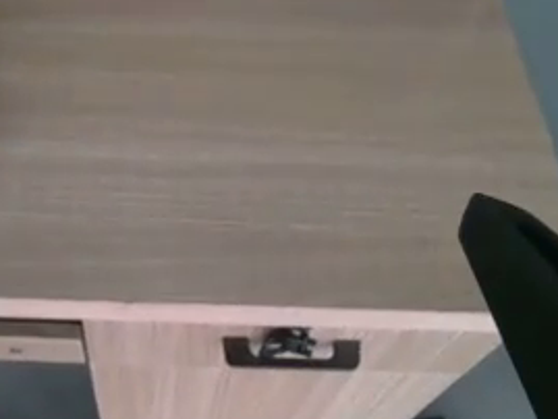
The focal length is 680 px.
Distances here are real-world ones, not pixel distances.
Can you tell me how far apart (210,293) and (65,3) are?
0.307 meters

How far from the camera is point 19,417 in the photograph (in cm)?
103.3

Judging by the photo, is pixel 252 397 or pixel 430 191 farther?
pixel 252 397

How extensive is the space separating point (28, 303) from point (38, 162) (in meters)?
0.114

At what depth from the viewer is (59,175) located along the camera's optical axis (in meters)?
0.477

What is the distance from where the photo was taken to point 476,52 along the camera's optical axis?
0.617 m

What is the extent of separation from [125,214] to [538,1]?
169.1 centimetres

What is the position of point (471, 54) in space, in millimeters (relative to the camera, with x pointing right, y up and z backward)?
(153, 126, -617)

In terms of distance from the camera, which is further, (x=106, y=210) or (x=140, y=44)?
(x=140, y=44)

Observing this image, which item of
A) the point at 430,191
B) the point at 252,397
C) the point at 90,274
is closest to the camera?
the point at 90,274

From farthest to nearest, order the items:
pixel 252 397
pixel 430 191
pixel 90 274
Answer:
pixel 252 397
pixel 430 191
pixel 90 274

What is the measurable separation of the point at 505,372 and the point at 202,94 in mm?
959

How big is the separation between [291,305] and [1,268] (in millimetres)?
193

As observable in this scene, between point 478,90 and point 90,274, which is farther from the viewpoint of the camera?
point 478,90

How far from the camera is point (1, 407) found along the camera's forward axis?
1036 mm

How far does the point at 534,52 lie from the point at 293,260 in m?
1.499

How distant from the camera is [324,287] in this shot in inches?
18.23

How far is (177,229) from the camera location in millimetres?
469

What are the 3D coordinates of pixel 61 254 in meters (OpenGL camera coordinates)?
(-0.146, -0.029, -0.441)

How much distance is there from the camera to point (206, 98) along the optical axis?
543mm

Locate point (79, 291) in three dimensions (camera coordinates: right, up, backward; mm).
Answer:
(-129, -53, -427)

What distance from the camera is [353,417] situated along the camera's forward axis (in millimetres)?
711

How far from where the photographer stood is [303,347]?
0.507 meters
